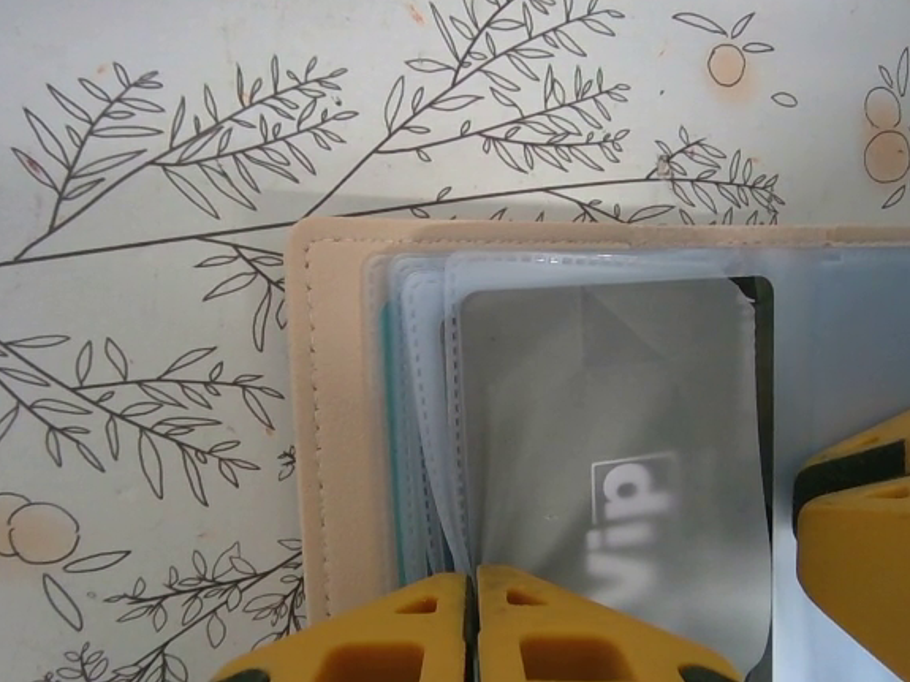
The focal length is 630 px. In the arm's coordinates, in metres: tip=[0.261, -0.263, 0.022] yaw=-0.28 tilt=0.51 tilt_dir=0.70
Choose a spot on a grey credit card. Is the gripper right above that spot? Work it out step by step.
Grey credit card: pixel (610, 464)
Spot straight below the gripper: (446, 568)
Offset right in the picture ≈ 0.026 m
Offset up in the picture ≈ 0.018 m
Picture right, in the arm's axes = (cos(yaw), sin(yaw)) = (cos(-0.28), sin(-0.28)) = (0.961, -0.276)
Picture up, in the arm's axes = (-sin(yaw), cos(yaw)) = (0.276, 0.961)
Move = offset right * picture right + offset up * picture up = 0.026 * (0.961, -0.276) + 0.018 * (0.276, 0.961) = (0.030, 0.010) m
New position = tip + move = (0.261, -0.263) + (0.030, 0.010) = (0.291, -0.253) m
Distance to move = sqrt(0.030^2 + 0.010^2) = 0.032 m
Lined up (within 0.02 m)? 0.032 >= 0.02, so no
